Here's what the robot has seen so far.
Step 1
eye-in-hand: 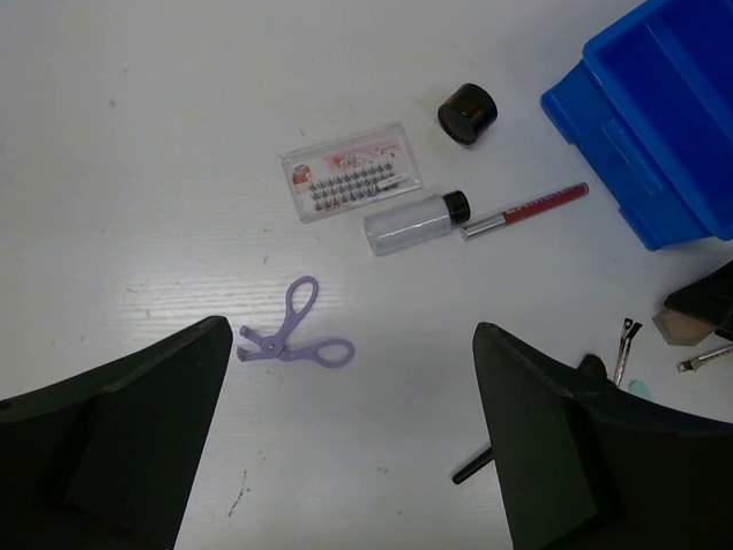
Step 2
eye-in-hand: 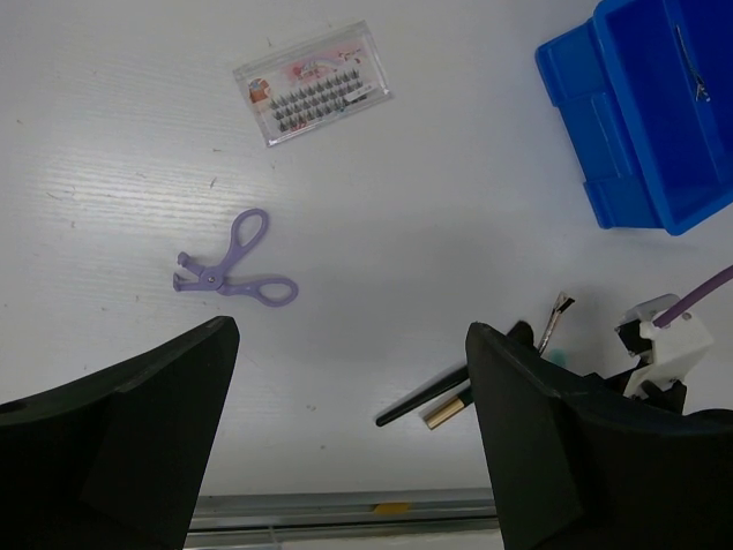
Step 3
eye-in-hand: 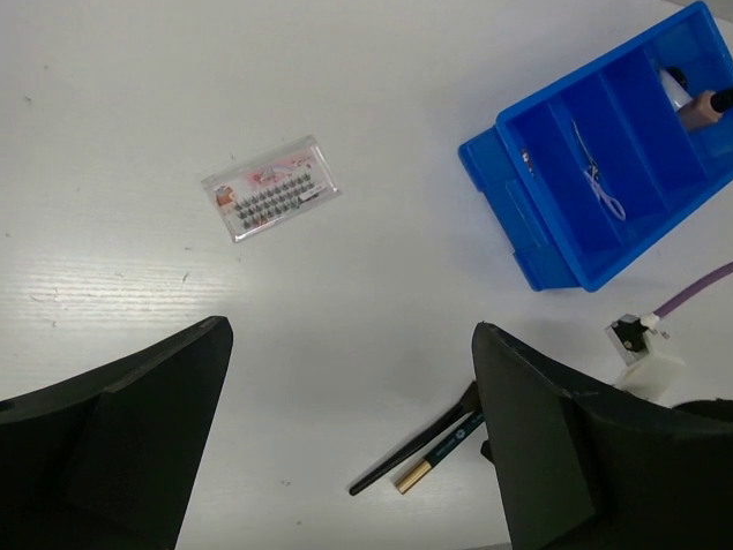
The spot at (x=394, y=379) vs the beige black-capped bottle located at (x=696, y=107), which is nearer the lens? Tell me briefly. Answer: The spot at (x=394, y=379), by the look of it.
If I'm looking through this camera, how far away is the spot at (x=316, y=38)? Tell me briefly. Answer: Roughly 46.3 cm.
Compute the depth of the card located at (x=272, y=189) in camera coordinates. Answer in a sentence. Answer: The camera is 43.7 cm from the card located at (x=272, y=189).
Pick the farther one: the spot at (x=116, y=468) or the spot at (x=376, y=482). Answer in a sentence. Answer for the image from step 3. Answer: It would be the spot at (x=376, y=482).
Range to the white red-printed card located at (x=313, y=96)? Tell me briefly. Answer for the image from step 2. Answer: About 37.6 cm.
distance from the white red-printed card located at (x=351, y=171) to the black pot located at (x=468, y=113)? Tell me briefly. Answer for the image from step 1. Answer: Roughly 11.4 cm in a straight line.
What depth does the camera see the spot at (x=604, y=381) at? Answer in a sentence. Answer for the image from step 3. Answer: It's about 54.4 cm away.
